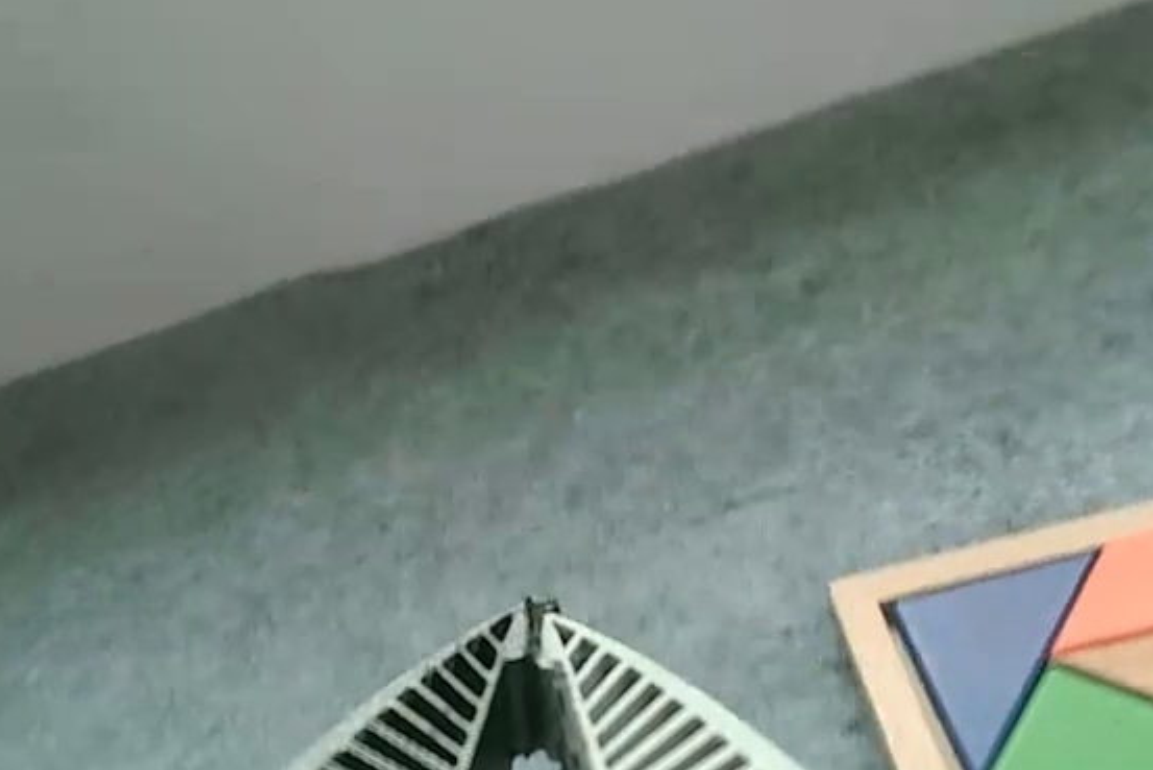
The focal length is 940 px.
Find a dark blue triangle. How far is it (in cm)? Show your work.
Position in the image: (978, 637)
Edge pixels: (899, 602), (1037, 671)
Apparent span = sqrt((1037 - 899)**2 + (671 - 602)**2) = 154 px
Physical span ~ 3.3 cm
Depth = focal length * physical span / apparent span = 940 * 3.3 / 154 = 20.1 cm
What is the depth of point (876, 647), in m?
0.22
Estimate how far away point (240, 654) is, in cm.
28.4
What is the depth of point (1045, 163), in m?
0.35
